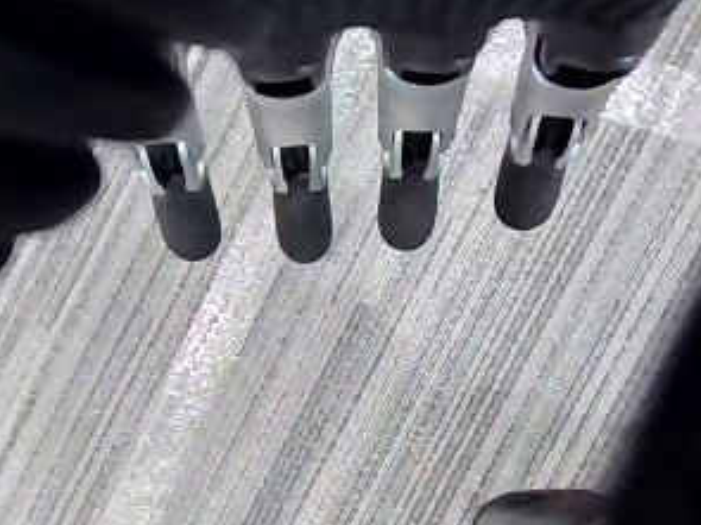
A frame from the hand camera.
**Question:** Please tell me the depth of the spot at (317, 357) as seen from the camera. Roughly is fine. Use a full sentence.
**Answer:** The spot at (317, 357) is at a depth of 645 mm.

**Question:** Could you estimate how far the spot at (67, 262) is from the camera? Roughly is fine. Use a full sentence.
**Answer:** The scene depth at the spot at (67, 262) is 721 mm.

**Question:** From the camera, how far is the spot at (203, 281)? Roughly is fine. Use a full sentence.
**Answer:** The spot at (203, 281) sits 688 mm from the camera.

